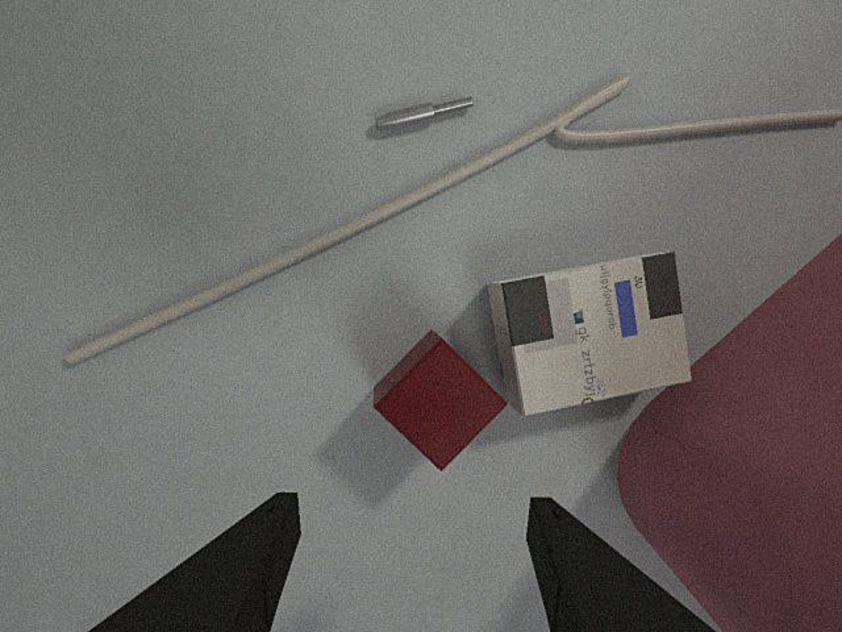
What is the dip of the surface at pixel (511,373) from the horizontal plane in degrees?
About 89 degrees
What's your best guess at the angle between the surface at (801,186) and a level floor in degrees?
About 0 degrees
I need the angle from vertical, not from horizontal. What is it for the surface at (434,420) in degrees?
About 90 degrees
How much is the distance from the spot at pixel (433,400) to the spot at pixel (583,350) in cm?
About 6.5 cm
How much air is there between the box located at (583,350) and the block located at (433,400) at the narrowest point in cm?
About 0.7 cm
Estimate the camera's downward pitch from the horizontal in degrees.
About 83 degrees
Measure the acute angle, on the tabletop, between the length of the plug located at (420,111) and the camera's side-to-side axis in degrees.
About 15 degrees
